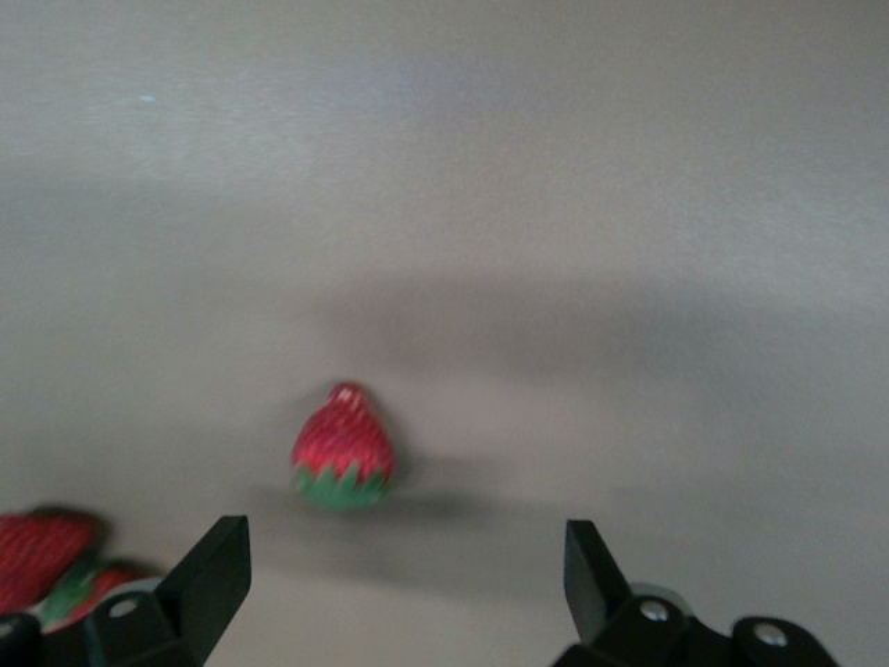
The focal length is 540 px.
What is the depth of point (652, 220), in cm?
16.0
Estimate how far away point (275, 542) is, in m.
0.182
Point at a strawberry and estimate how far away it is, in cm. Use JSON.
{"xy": [341, 459], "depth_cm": 15.4}
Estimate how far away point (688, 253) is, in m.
0.162
